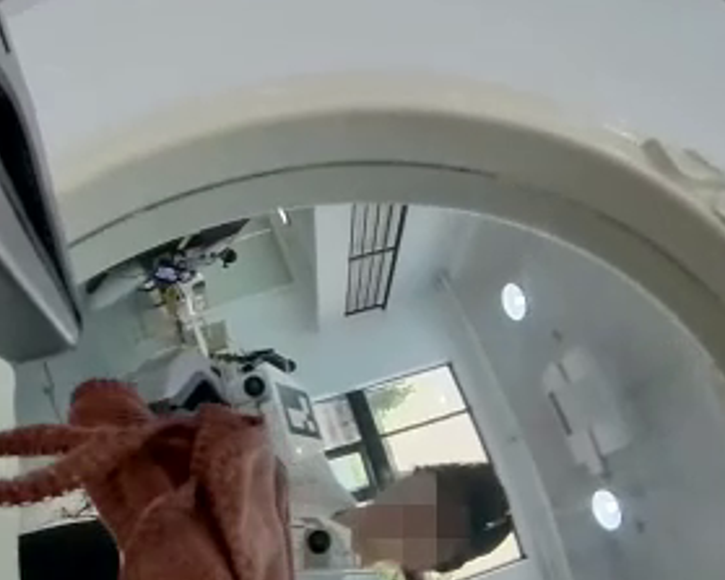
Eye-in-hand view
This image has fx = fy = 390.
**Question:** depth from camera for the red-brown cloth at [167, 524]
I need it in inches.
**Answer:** 2.2 inches

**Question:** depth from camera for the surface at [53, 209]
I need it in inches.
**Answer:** 4.2 inches

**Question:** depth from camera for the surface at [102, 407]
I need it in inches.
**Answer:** 3.0 inches

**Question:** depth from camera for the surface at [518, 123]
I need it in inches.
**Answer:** 8.1 inches

